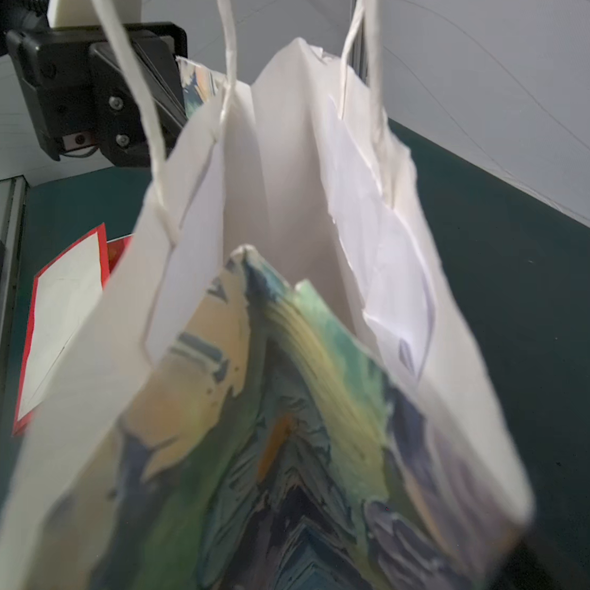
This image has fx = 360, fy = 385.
Operator: How far left or right should I steer the arm to line up with the paper seen at (70, 280)?
A) right: 24.7 centimeters
B) left: 24.7 centimeters
Robot: B
Operator: Forward distance along the tool axis, fingertips to the paper seen at (70, 280)?
A) 6.7 centimeters
B) 28.3 centimeters
C) 13.7 centimeters
Robot: B
